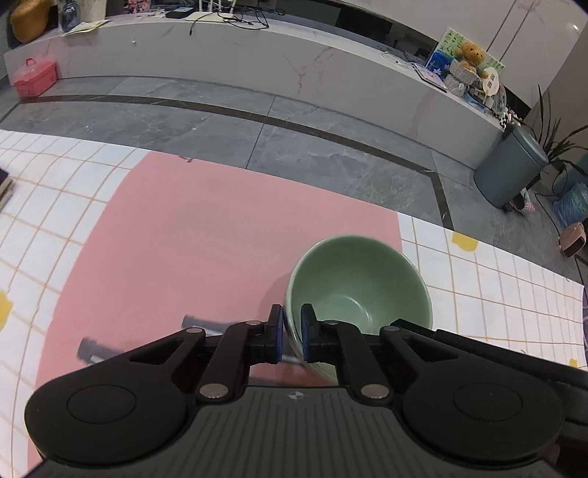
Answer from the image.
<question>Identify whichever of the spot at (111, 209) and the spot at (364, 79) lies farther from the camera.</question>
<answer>The spot at (364, 79).</answer>
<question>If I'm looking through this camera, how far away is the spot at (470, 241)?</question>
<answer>About 30.6 centimeters.</answer>
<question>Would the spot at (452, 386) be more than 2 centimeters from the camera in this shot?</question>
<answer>Yes.</answer>
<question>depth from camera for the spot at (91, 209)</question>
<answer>About 20.8 centimeters.</answer>
